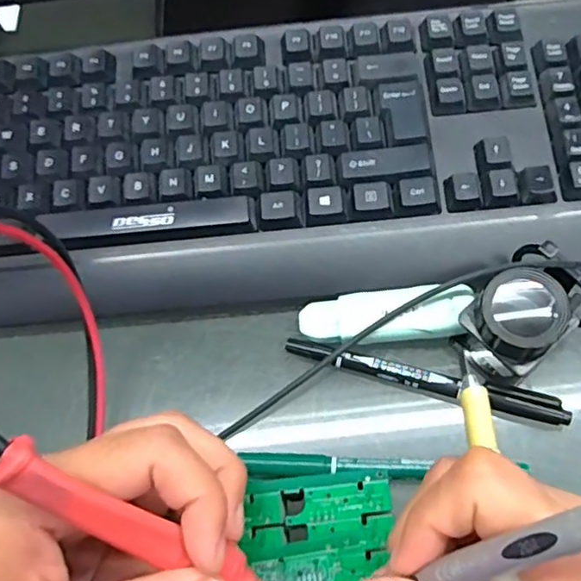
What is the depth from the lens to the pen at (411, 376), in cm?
30.0
